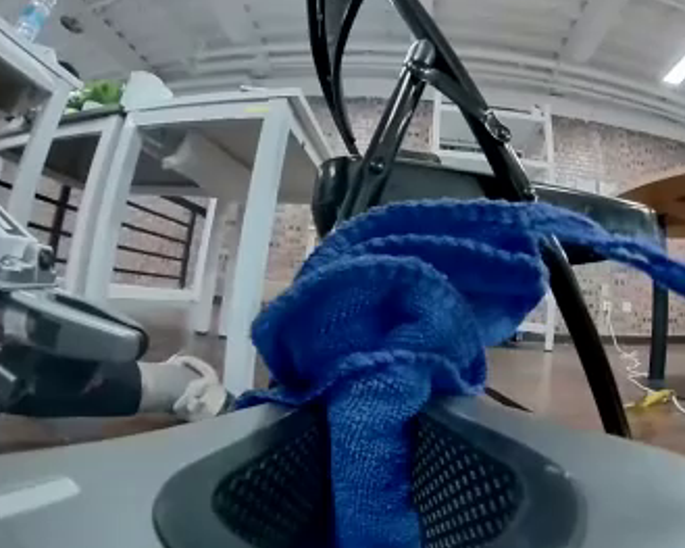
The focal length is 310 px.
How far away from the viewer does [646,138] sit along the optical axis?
245.5cm

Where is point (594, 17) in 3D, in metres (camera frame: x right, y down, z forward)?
(2.212, -2.241, 1.721)

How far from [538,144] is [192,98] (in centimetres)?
297.6

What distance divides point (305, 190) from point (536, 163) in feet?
6.338

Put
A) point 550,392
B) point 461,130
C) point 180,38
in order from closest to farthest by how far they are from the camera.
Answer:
point 550,392 < point 461,130 < point 180,38

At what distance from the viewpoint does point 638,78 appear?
7.273ft

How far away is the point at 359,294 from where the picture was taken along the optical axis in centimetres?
8.5

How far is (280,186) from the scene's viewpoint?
1272 millimetres

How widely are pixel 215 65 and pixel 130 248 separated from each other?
2483 millimetres

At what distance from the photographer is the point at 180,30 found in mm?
2871

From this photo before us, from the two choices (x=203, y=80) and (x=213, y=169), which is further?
(x=203, y=80)

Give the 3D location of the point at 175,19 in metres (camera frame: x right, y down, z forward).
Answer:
(-1.969, -2.793, 2.702)

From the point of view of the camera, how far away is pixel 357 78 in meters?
3.132

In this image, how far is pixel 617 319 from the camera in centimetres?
240.3

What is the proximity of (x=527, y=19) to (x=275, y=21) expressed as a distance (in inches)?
102.83

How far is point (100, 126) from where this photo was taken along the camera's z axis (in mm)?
831

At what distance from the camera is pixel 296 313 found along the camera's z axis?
0.090 m

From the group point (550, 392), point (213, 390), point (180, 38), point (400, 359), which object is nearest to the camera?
point (400, 359)

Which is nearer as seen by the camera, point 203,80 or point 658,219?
point 658,219

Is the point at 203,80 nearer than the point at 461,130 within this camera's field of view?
No

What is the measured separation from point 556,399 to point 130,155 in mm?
1534

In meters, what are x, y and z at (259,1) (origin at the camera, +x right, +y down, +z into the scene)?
(-0.915, -2.721, 2.477)

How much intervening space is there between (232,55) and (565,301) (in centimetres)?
412.2
